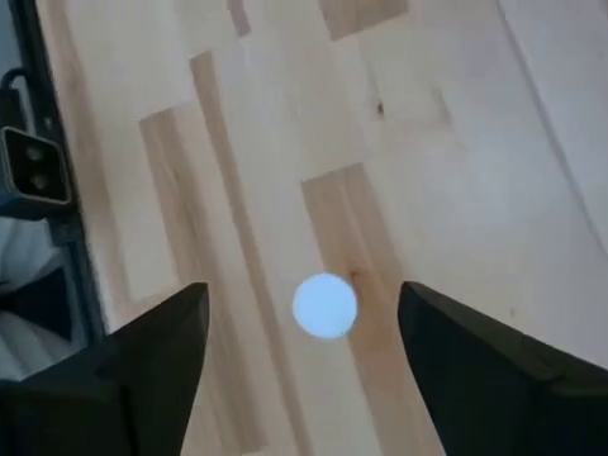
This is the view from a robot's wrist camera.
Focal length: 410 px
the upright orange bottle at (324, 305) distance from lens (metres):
0.171
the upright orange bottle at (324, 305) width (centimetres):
2.8
